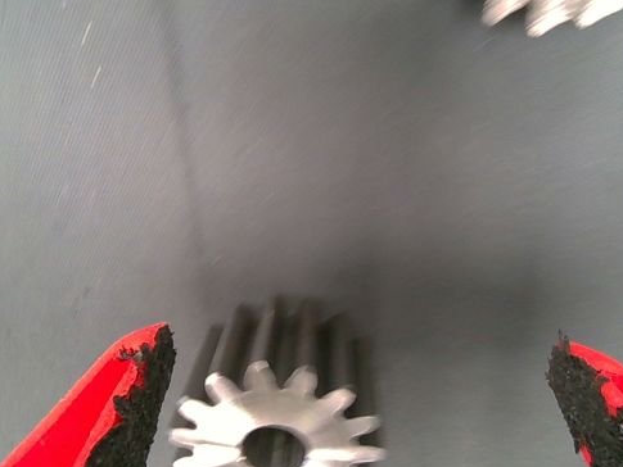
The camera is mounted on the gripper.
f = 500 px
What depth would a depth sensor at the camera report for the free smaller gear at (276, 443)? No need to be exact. 5 in.
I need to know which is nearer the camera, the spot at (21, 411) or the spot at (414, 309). The spot at (414, 309).
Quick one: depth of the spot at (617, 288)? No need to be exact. 5 in.
